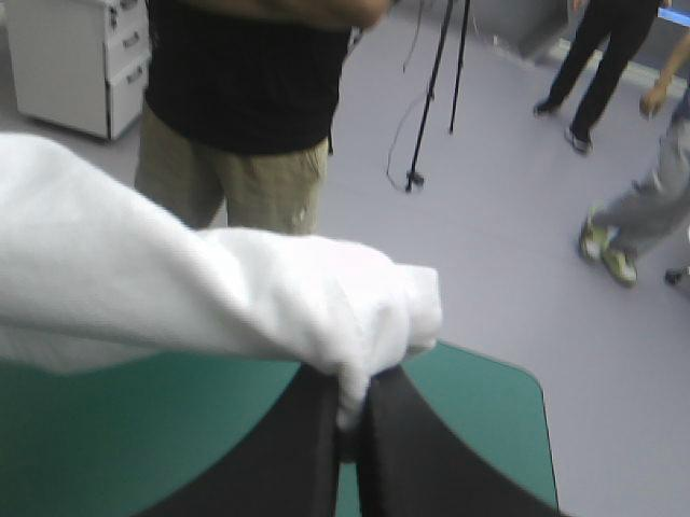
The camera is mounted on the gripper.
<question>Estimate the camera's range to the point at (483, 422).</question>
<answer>68.3 centimeters.</answer>
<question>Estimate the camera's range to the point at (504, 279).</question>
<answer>221.3 centimeters.</answer>
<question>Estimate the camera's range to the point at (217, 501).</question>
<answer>6.1 centimeters.</answer>
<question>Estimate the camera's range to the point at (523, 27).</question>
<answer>466.6 centimeters.</answer>
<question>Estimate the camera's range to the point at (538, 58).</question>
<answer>472.6 centimeters.</answer>
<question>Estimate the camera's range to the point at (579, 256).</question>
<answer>249.3 centimeters.</answer>
